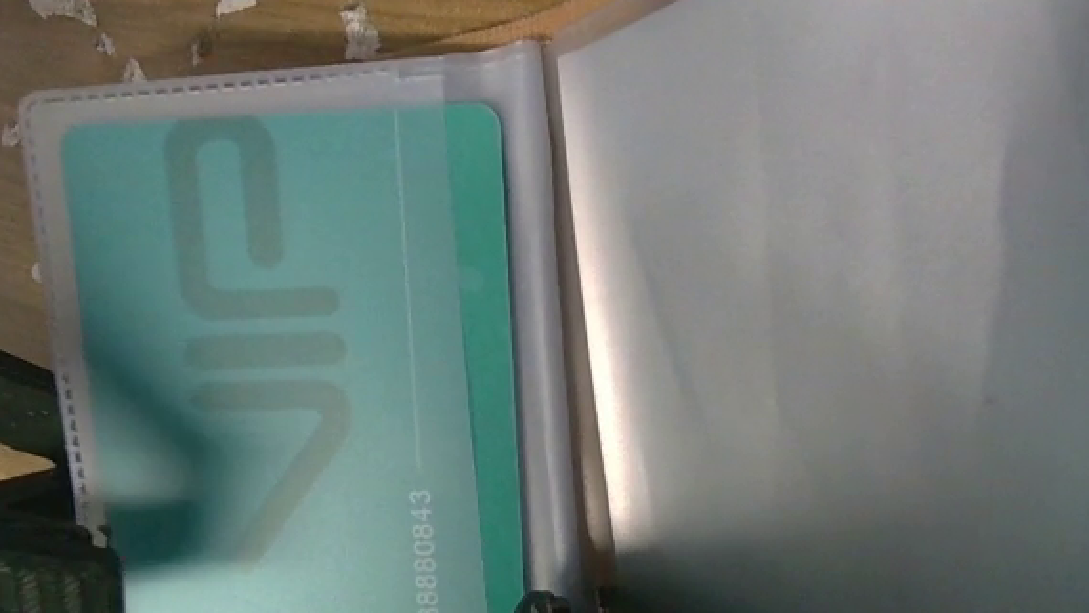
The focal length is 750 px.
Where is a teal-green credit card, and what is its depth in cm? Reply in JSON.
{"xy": [298, 443], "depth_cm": 9.4}
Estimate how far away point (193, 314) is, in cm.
9.3
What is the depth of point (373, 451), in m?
0.094
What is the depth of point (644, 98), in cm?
8.3
